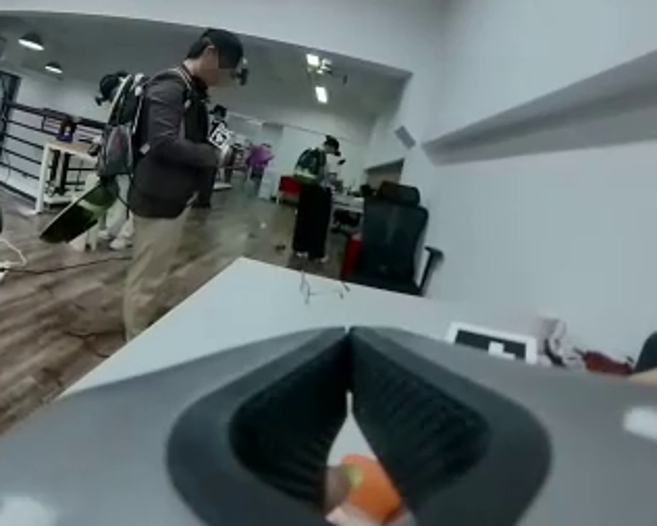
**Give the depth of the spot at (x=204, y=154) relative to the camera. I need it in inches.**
41.2 in.

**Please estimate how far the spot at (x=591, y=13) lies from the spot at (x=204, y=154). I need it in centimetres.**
138.9 cm.

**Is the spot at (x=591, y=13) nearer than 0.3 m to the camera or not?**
Nope.

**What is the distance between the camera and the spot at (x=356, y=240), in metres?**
2.213 m.

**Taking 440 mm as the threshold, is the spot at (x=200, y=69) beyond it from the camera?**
Yep.

